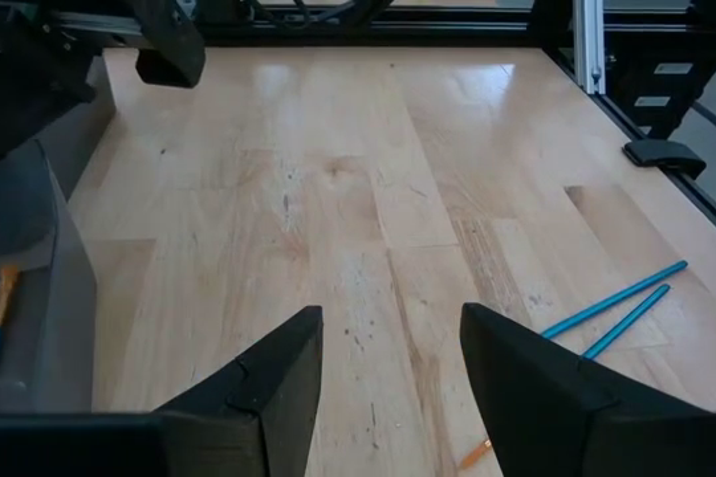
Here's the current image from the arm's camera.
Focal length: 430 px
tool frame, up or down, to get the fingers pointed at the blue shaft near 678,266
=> down
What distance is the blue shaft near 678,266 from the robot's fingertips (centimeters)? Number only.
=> 24.4
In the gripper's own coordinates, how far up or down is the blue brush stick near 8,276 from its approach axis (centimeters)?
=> 4.1 down
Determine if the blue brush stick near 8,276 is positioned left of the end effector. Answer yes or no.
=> Yes.
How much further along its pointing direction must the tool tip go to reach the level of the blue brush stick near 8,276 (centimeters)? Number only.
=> 11.5
